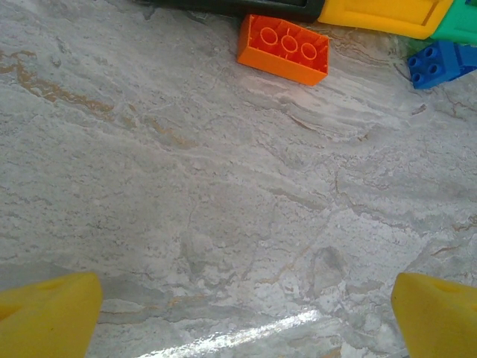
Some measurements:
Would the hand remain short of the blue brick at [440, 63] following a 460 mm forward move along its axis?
No.
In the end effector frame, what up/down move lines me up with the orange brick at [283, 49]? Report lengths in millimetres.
Up 66 mm.
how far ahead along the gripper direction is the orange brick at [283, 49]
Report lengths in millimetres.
150 mm.
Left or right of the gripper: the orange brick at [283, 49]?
Right.
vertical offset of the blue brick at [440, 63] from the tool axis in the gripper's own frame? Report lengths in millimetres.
Up 54 mm.
